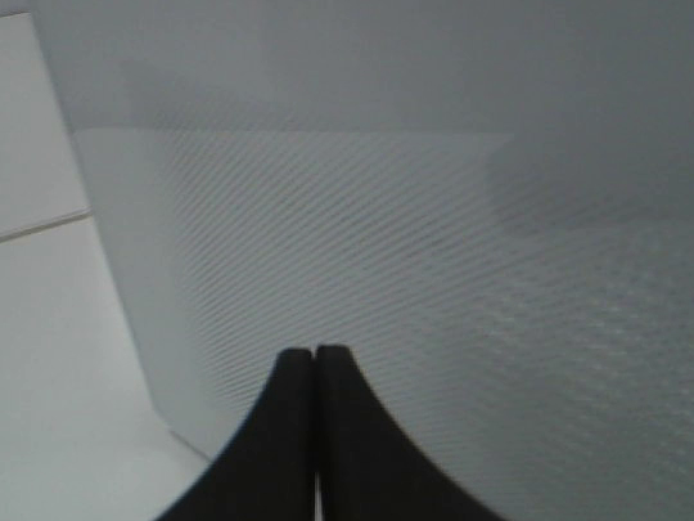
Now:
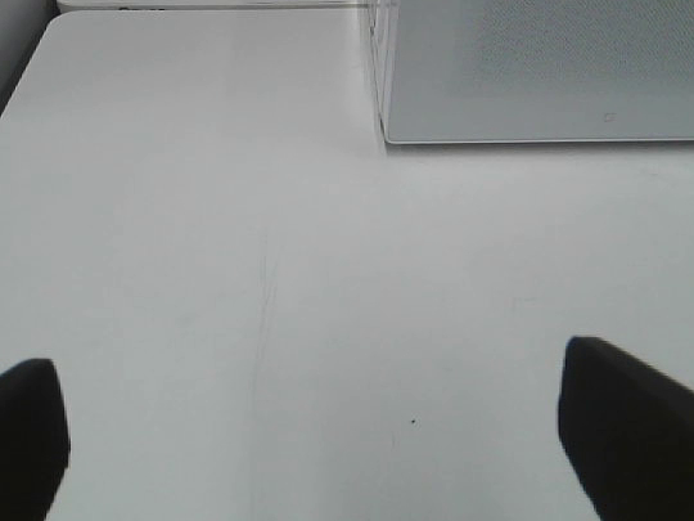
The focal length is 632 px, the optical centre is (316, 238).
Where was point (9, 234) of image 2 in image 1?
out of view
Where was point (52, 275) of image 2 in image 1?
out of view
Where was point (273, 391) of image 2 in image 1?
out of view
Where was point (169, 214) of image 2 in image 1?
out of view
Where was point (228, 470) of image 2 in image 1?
out of view
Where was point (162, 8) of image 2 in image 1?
out of view
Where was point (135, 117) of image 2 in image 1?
out of view
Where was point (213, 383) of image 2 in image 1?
out of view
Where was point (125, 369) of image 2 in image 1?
out of view
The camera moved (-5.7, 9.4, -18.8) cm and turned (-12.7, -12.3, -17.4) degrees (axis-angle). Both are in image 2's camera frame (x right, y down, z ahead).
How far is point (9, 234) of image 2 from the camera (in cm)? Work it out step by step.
Match in image 1: out of view, so can't triangulate
Depth by eye ≈ 49.1 cm
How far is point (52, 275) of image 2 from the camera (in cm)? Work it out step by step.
Match in image 1: out of view, so can't triangulate
Depth by eye ≈ 46.4 cm
